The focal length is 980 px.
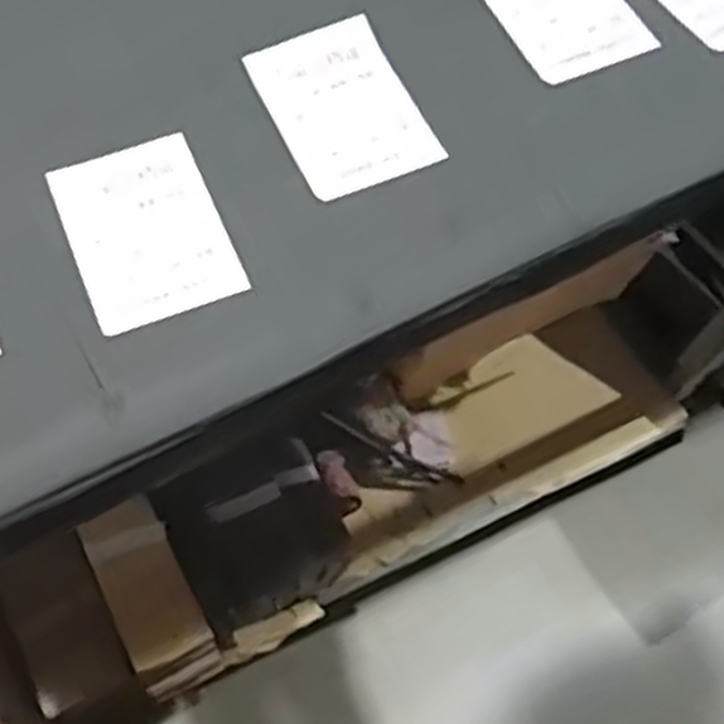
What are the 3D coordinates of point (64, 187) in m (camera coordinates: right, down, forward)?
(-0.154, -0.091, 0.500)

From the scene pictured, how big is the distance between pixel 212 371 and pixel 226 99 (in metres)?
0.170

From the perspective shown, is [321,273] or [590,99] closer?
[321,273]

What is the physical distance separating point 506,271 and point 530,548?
0.921 metres

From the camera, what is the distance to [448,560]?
1.349m

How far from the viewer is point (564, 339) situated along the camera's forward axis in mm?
1343

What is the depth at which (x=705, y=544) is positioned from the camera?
1.367 meters

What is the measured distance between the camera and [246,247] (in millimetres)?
498

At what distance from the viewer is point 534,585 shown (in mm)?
1343

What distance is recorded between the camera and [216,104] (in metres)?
0.542

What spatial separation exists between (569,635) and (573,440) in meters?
0.262

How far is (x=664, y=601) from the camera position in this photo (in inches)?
52.51

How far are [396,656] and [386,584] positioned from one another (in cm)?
9.4

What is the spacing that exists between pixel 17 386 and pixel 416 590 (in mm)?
949

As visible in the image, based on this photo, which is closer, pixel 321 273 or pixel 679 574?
pixel 321 273

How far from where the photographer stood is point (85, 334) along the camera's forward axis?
46.9cm

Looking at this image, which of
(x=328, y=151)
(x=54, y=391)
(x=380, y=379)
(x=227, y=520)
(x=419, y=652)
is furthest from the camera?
(x=419, y=652)

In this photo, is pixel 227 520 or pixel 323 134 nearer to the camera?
pixel 323 134

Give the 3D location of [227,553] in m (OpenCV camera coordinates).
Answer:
(-0.135, 0.192, 0.979)

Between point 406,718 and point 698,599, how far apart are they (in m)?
0.415

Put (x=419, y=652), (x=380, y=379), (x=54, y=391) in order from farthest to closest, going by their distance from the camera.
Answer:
(x=419, y=652) > (x=380, y=379) > (x=54, y=391)

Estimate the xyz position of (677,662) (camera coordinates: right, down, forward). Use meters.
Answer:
(0.399, 0.382, 1.287)

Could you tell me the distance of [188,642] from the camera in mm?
868
